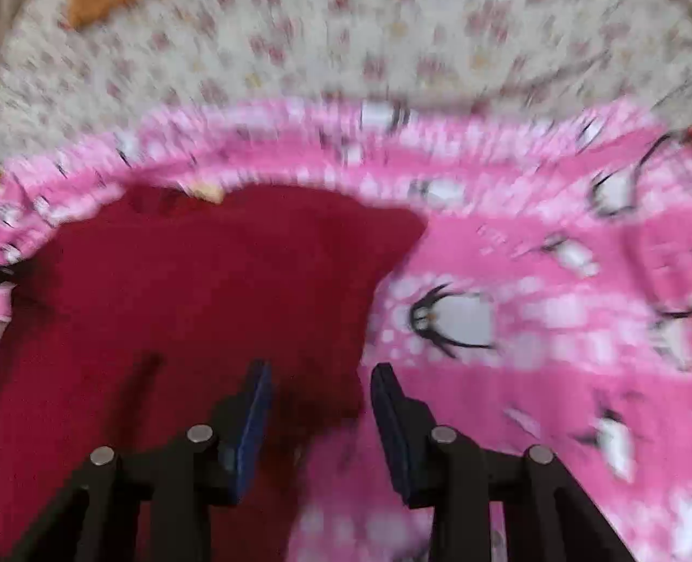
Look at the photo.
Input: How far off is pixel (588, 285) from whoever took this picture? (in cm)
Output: About 18.4 centimetres from the camera.
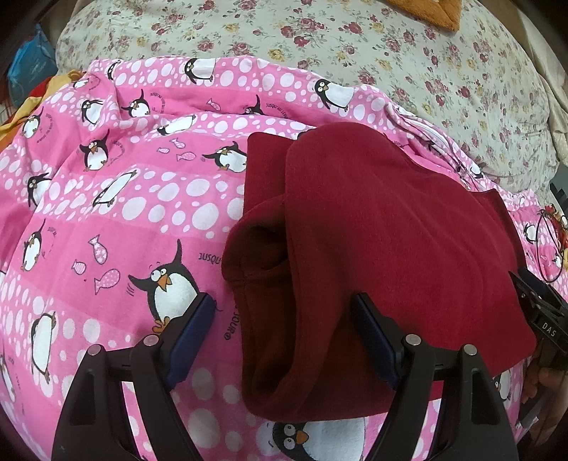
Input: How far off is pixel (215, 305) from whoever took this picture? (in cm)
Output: About 10.9 centimetres from the camera.
